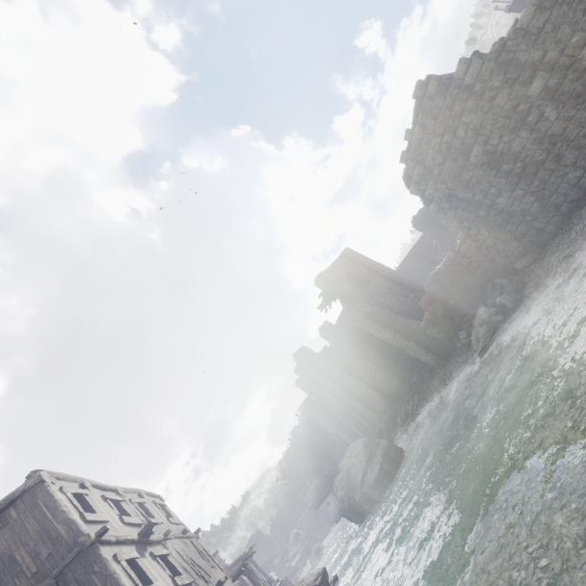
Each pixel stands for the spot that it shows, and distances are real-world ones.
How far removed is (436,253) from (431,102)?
948 inches

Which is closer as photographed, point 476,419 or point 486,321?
point 476,419

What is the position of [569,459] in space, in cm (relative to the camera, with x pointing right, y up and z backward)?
(539, -324, -602)

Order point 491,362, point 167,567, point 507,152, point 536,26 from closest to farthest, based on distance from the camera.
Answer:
point 536,26 < point 167,567 < point 507,152 < point 491,362

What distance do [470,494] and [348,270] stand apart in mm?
25612

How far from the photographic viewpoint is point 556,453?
6.53 metres

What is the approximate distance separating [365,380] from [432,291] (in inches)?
596

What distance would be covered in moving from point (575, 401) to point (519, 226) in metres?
8.80

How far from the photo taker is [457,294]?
1722 centimetres

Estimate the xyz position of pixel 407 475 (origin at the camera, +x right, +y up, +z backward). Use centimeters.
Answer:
(668, -1066, -1798)

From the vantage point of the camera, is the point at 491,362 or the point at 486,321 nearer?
the point at 491,362

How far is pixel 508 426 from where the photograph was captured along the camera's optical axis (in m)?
9.41

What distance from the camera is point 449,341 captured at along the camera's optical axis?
65.6 ft

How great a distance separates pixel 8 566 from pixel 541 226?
2041cm

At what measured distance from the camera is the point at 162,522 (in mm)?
13241

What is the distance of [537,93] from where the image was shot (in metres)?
10.4

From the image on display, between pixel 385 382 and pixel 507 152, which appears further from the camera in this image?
pixel 385 382

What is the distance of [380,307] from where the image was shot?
23202 mm

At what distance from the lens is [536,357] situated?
9.99 metres

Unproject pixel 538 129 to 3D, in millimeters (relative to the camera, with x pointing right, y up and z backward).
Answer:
(8636, 5739, -10909)

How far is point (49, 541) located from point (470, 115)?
1909 cm

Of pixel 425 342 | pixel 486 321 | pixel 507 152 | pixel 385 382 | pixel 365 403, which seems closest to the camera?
pixel 507 152

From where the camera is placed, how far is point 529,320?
1165 cm
